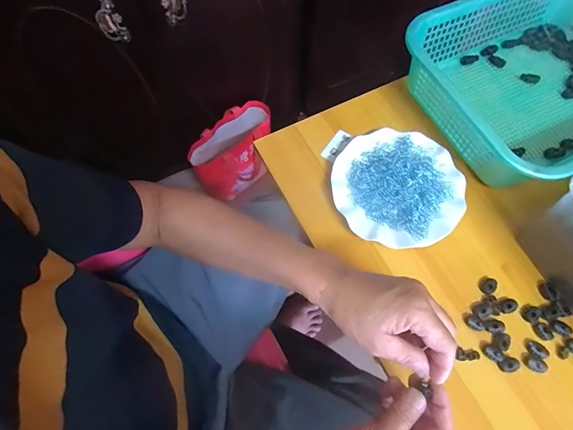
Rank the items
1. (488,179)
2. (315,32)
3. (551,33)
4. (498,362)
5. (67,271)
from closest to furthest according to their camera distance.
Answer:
(67,271)
(498,362)
(488,179)
(551,33)
(315,32)

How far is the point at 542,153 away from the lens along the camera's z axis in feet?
1.728

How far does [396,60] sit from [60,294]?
955mm

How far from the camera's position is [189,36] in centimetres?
70.6

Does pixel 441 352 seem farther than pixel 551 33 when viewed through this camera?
No

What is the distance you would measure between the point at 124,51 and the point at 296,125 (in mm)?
370

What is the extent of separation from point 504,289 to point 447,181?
163 mm

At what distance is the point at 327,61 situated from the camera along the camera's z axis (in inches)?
35.70

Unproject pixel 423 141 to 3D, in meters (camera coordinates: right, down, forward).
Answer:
(0.205, -0.110, 0.517)

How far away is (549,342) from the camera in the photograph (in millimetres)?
426

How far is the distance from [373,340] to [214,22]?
685 millimetres

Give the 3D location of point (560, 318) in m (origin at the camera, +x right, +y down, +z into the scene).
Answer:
(0.347, 0.131, 0.435)

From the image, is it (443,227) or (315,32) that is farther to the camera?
(315,32)

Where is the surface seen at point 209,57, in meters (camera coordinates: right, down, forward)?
(-0.176, -0.358, 0.779)

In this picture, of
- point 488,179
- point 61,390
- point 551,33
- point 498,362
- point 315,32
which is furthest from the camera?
point 315,32

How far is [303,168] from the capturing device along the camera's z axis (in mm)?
523

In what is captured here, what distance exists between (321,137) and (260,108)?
0.412 m

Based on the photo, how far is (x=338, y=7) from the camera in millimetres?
777

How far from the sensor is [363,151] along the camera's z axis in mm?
513

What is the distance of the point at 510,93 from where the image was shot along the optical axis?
1.890 ft

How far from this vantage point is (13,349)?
207mm

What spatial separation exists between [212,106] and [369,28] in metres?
0.435

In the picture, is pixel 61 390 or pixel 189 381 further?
pixel 189 381
